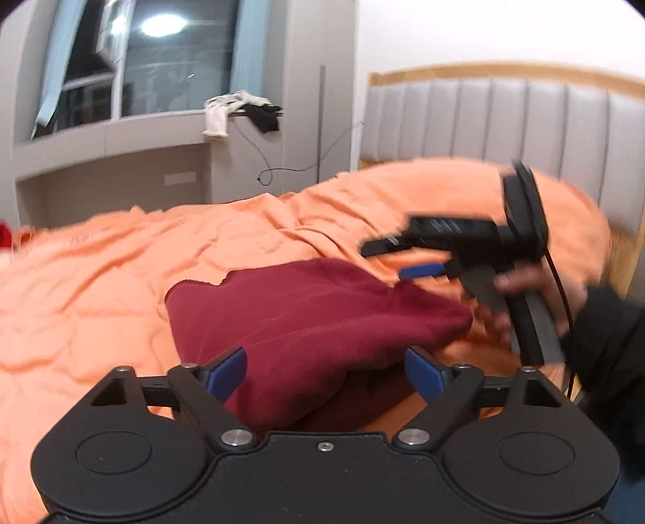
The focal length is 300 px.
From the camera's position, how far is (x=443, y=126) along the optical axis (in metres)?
1.13

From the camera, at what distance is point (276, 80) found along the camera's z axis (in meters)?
1.78

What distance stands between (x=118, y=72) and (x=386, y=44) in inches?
80.56

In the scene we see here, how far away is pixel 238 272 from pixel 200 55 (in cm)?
270.9

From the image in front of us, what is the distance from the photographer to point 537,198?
0.23 m

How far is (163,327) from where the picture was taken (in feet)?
1.01

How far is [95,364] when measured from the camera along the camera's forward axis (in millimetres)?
225

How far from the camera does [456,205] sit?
58.2cm

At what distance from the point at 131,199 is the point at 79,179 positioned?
495mm

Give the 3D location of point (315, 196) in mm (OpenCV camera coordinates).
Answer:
(-37, -212, 758)

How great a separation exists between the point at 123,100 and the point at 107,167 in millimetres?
630

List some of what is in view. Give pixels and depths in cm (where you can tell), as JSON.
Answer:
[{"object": "orange bedspread", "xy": [101, 274], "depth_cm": 38.8}, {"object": "folded dark red knit garment", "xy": [306, 315]}]

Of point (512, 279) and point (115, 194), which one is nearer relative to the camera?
point (512, 279)

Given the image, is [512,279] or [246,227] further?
[246,227]

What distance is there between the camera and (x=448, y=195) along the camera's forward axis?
598mm

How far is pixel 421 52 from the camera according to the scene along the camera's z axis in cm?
134.6

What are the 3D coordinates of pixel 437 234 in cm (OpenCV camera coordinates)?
(9.0, -3.7, 23.8)

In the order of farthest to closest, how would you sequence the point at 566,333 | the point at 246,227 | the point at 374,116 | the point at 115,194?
the point at 115,194
the point at 374,116
the point at 246,227
the point at 566,333
